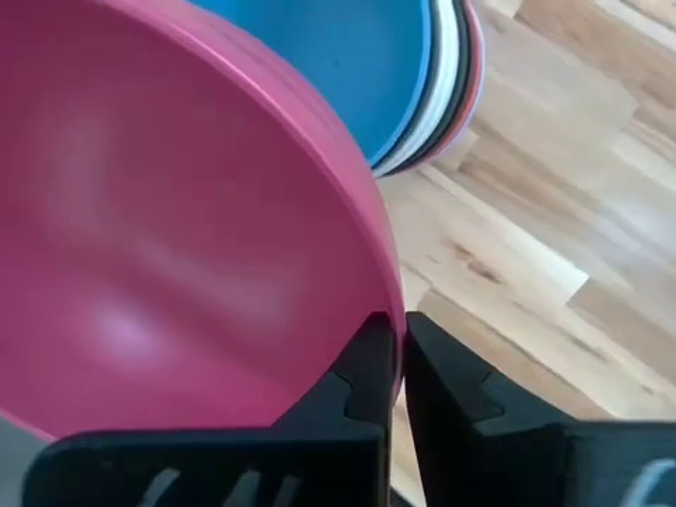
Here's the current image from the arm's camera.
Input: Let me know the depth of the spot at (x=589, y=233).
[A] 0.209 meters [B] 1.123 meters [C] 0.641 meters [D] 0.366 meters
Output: D
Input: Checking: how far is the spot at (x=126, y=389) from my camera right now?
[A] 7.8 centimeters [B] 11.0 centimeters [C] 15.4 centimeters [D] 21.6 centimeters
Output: C
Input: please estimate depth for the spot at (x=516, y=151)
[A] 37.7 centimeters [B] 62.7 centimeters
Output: A
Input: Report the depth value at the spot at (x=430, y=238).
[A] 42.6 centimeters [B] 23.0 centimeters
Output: A
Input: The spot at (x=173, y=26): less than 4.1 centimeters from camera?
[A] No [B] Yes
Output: A
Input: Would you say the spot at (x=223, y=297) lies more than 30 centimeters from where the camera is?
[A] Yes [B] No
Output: B
